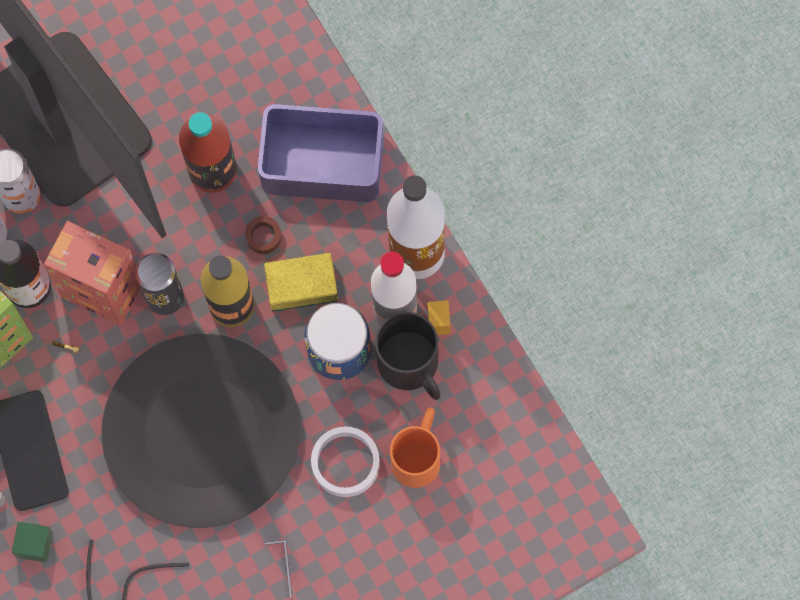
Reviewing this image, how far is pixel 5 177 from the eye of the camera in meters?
3.56

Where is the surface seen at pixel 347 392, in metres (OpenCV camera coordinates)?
(-0.072, 0.126, 3.614)

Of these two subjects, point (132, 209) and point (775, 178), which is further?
point (775, 178)

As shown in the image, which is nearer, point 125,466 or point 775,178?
point 125,466

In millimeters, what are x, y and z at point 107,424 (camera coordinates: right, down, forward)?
(-396, 169, 3590)

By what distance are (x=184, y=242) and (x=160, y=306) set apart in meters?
0.12

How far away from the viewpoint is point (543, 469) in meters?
3.58

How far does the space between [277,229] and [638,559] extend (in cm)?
96.7

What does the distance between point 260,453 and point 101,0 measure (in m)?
0.70

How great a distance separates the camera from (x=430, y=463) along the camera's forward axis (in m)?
3.58

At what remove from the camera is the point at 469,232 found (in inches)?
173.62

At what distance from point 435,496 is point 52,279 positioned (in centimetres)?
59.3

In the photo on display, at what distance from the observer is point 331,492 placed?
3567 millimetres

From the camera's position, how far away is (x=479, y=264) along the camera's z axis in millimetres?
4395

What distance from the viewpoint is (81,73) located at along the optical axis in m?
3.73

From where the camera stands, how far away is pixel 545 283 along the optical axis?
4385 millimetres
